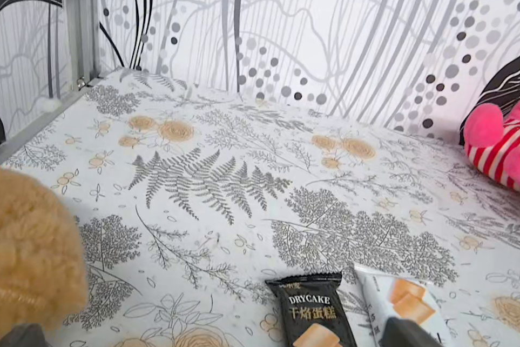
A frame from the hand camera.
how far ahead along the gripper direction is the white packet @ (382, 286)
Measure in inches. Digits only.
4.8
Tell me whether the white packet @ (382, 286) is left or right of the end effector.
right
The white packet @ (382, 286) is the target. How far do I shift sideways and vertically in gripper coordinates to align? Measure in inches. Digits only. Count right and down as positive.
[4.9, 4.8]
